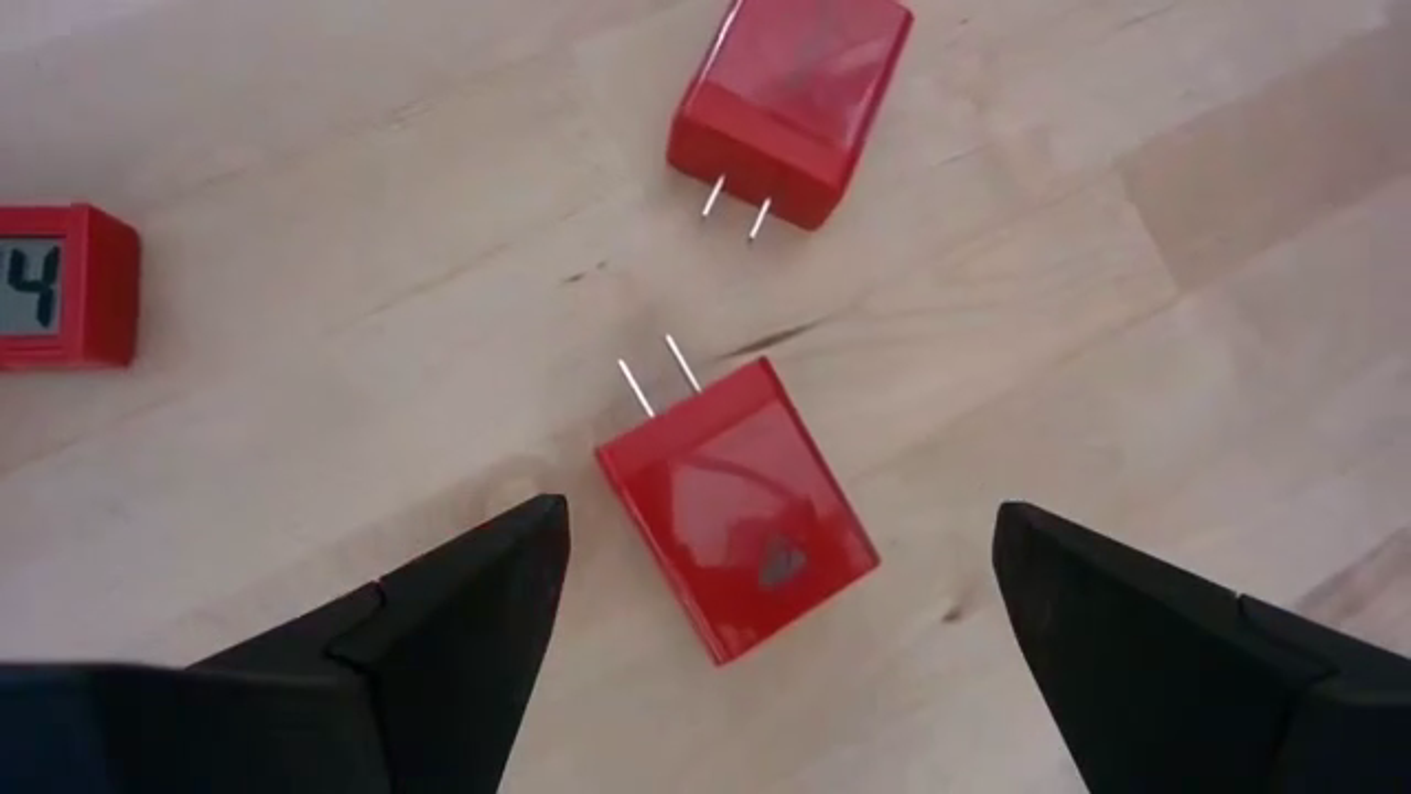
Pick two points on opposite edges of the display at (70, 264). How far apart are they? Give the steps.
Real size ~ 3.6 cm
Edges: (70, 204), (70, 369)
Size in the image = 369 - 204 = 165 px
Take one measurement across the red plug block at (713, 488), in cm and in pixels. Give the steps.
Real size ~ 4.3 cm
Edges: (640, 531), (806, 434)
Size in the image = sqrt((806 - 640)**2 + (531 - 434)**2) = 192 px
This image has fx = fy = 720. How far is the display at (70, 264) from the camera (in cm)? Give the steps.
Distance from the camera = focal length * real size / size in the image = 720 * 3.6 / 165 = 15.7 cm
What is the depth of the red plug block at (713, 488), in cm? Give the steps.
Distance from the camera = focal length * real size / size in the image = 720 * 4.3 / 192 = 16.1 cm
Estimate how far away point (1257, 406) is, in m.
0.217
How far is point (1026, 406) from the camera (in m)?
0.204
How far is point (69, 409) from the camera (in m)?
0.162
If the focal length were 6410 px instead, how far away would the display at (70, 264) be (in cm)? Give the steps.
Distance from the camera = focal length * real size / size in the image = 6410 * 3.6 / 165 = 139.9 cm
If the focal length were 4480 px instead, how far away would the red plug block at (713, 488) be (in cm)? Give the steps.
Distance from the camera = focal length * real size / size in the image = 4480 * 4.3 / 192 = 100.3 cm
